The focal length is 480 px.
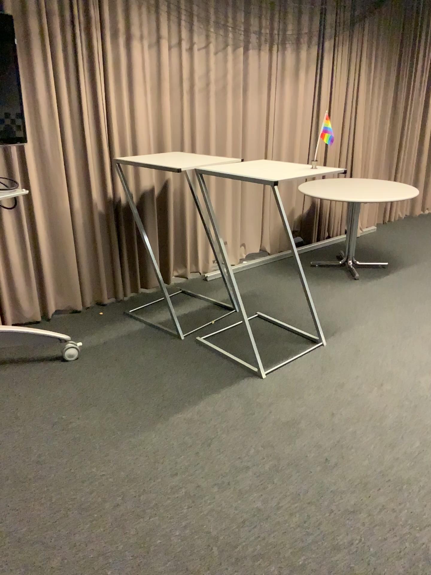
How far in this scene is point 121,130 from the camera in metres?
3.35

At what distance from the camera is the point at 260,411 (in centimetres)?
240

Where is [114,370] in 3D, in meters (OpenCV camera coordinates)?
(-0.57, 0.51, 2.74)

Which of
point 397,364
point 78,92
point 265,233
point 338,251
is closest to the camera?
point 397,364

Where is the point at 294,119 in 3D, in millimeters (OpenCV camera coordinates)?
(725, -1478, 4355)

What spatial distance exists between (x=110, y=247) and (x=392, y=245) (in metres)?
3.00

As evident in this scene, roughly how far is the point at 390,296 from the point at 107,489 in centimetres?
268

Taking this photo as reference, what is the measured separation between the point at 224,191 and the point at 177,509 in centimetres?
291

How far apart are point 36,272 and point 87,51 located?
146 centimetres

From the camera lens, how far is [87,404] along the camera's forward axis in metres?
2.44

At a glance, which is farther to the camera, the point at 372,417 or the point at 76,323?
the point at 76,323

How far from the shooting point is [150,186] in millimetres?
3633

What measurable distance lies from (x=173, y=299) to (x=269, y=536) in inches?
87.3

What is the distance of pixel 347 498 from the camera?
1.87 metres

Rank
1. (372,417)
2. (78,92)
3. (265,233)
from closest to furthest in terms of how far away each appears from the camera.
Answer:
1. (372,417)
2. (78,92)
3. (265,233)

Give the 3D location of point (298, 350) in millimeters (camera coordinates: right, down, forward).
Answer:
(519, 427, 2949)

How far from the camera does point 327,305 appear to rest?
141 inches

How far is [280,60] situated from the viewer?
4090 mm

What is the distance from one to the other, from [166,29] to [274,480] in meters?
3.01

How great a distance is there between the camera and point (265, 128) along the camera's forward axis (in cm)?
420

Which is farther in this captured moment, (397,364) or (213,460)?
(397,364)

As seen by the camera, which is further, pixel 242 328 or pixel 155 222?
pixel 155 222

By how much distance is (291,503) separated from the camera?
72.8 inches
